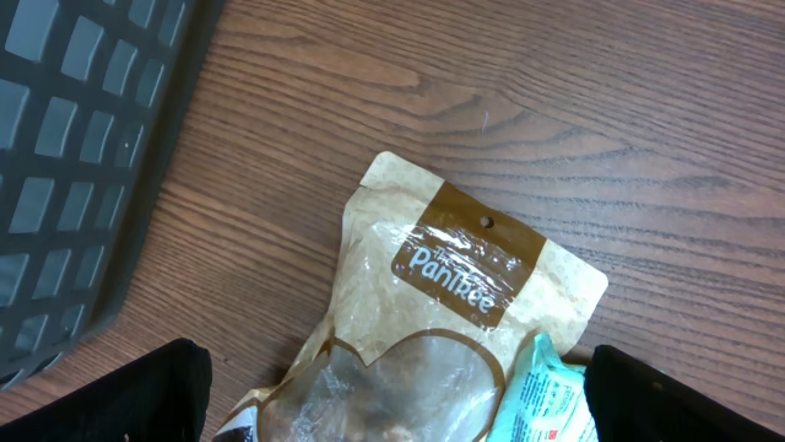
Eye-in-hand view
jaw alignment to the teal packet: 7.8 cm right and 10.7 cm down
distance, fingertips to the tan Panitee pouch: 13.3 cm
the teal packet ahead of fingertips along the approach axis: 7.0 cm
